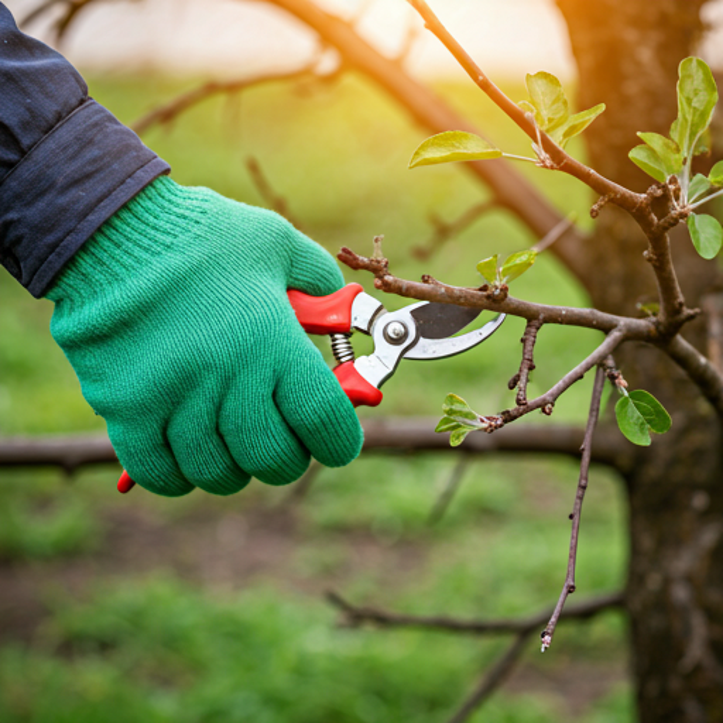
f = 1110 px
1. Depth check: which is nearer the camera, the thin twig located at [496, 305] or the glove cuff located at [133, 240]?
The thin twig.
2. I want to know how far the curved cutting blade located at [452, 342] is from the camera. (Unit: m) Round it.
Approx. 0.54 meters.
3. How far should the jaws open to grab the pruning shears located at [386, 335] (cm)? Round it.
Approx. 6 centimeters.
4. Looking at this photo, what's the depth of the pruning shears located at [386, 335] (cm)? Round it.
Approx. 55 centimeters.
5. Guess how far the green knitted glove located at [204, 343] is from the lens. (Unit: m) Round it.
Approx. 0.54 meters.
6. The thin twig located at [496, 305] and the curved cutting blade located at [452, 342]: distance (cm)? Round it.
Approx. 9 centimeters.
